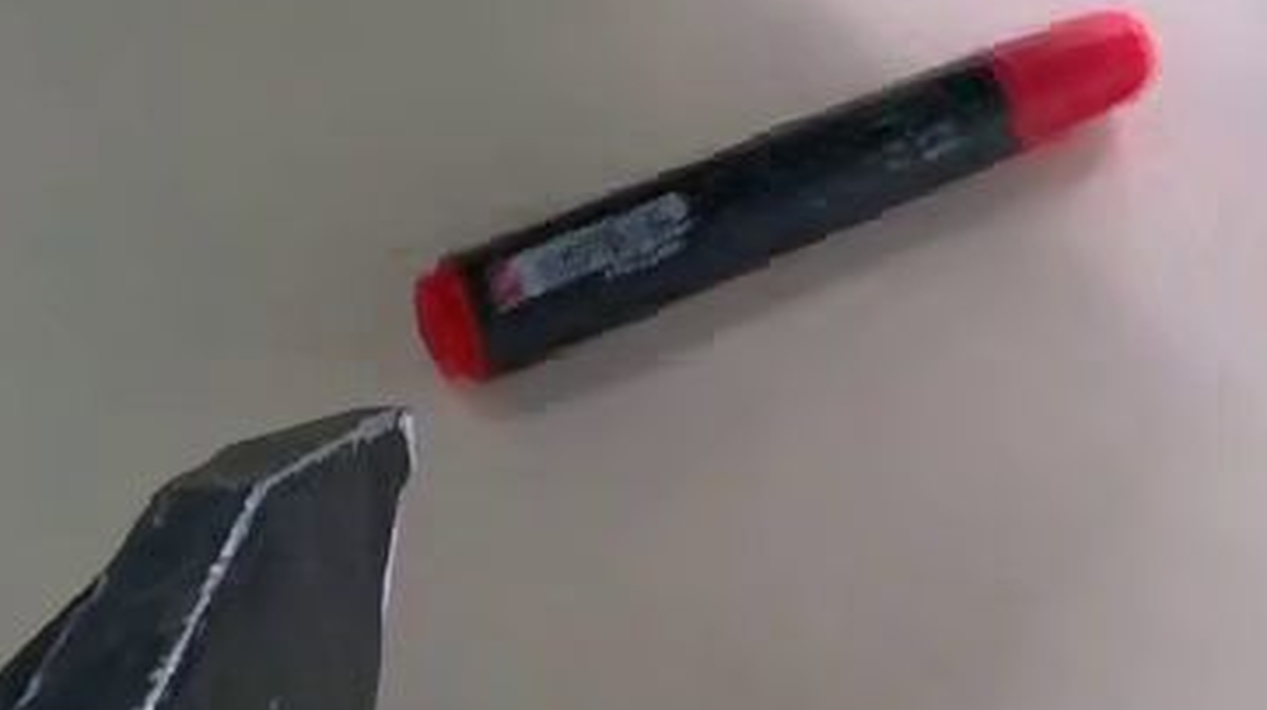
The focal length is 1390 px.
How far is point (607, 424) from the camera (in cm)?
16.8
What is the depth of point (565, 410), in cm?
16.7
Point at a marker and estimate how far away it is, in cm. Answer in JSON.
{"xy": [540, 288], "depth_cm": 17.4}
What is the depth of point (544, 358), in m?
0.17
